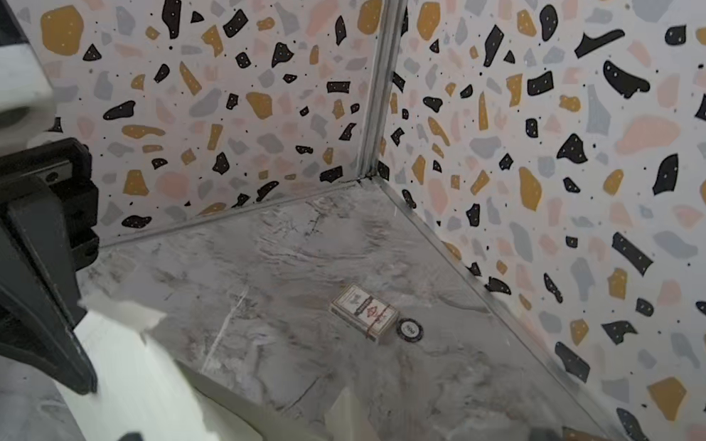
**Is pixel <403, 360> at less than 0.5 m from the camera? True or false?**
False.

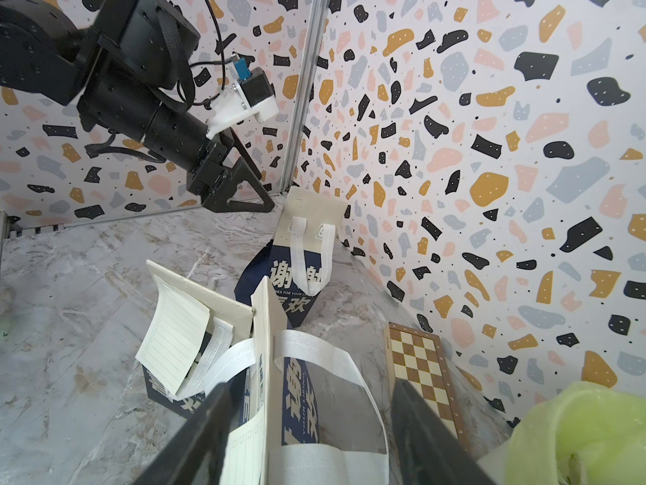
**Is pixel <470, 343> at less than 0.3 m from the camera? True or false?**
False.

